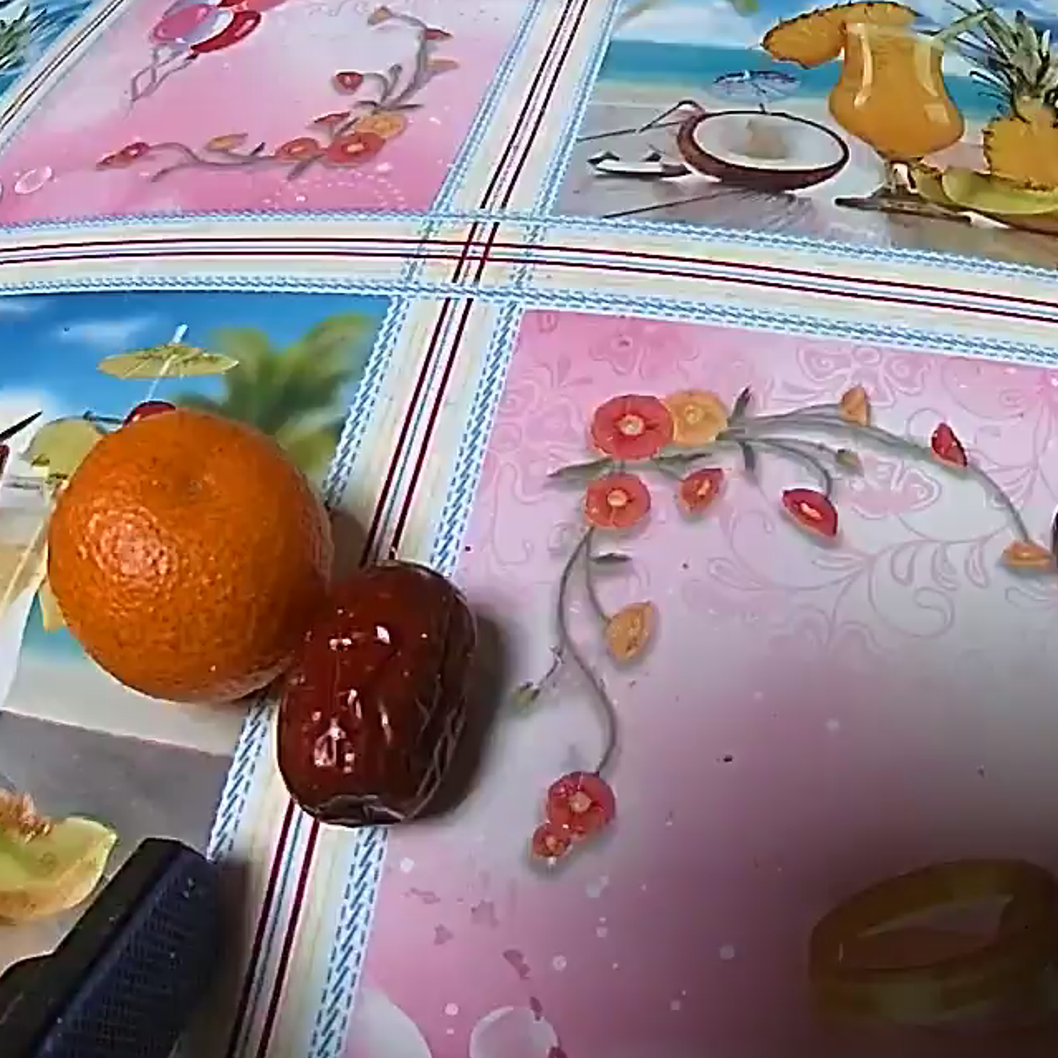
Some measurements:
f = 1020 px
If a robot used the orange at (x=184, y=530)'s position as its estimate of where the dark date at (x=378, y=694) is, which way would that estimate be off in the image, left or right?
left

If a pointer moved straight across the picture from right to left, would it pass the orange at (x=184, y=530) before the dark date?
no

